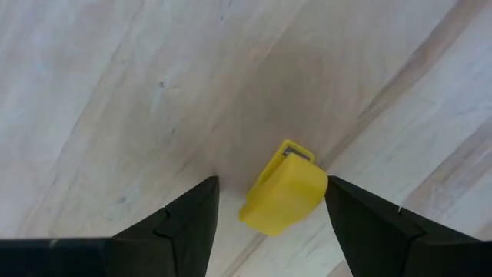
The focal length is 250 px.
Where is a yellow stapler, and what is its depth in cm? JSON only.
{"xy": [283, 188], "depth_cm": 9.7}
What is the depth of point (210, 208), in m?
0.088
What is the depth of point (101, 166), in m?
0.109
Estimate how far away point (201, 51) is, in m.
0.094
